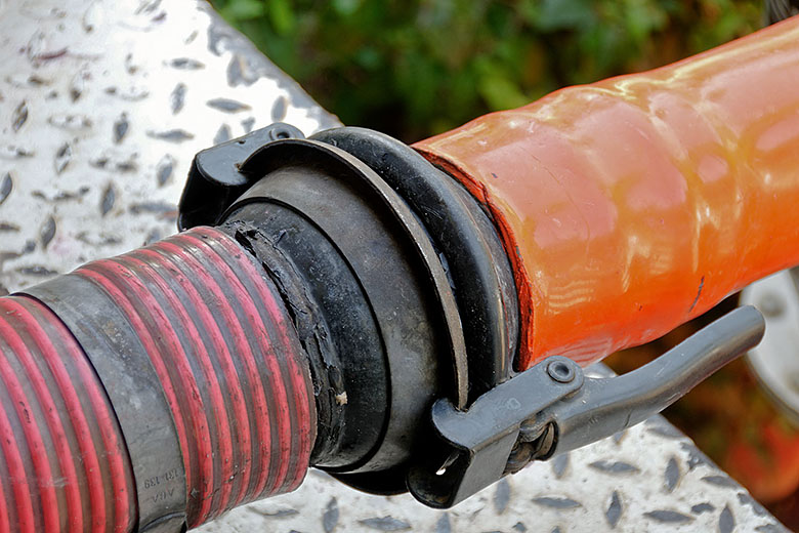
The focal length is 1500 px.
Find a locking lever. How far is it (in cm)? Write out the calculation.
Position in the image: (564, 411)
Edges: (408, 476), (764, 328)
Apparent span = √((764 - 408)² + (476 - 328)²) = 386 px
Real span ≈ 17.8 cm
Depth = focal length × real span / apparent span = 1500 × 17.8 / 386 = 69.2 cm
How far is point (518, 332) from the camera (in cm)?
71.3
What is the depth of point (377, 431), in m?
0.689
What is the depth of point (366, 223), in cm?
68.3
